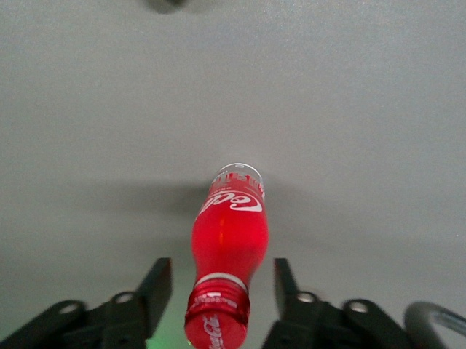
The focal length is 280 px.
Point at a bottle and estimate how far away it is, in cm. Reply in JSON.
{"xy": [230, 230], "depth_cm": 14.6}
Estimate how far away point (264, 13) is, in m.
0.24
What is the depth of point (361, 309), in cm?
9.4
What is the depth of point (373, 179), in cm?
28.3
